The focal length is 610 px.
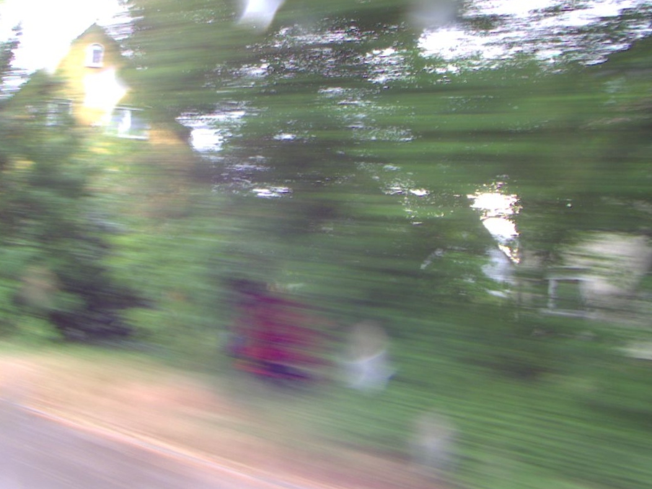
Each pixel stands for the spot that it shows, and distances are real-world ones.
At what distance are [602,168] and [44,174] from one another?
9.71 metres

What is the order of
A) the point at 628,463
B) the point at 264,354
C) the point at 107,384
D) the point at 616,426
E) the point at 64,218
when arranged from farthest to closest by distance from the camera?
the point at 64,218
the point at 264,354
the point at 107,384
the point at 616,426
the point at 628,463

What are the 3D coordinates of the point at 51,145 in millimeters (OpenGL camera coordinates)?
(-5538, 1954, -11859)

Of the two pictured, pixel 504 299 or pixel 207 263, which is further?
pixel 207 263

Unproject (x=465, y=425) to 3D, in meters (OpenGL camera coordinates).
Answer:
(0.98, -1.25, -4.51)

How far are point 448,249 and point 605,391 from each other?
72.7 inches

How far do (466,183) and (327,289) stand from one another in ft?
3.93

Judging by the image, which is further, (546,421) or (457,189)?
(546,421)

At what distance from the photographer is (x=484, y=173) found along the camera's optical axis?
4.09 metres

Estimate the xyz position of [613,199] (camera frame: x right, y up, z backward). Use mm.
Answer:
(1809, 262, -4325)

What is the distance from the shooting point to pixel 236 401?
6973 millimetres

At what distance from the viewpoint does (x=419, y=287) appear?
16.5 ft

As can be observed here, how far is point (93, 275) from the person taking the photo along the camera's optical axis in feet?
37.2

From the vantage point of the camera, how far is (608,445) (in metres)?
4.76

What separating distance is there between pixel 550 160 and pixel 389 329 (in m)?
1.89

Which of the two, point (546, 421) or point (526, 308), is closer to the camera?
point (546, 421)

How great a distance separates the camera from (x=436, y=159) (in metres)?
4.03

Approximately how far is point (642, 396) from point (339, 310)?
2.27 m

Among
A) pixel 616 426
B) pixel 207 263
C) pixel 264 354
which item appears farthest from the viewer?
pixel 264 354

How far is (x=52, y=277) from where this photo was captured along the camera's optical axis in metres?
10.4

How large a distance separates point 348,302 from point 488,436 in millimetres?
1691

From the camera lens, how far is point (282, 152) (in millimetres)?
4786

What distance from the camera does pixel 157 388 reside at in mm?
6314
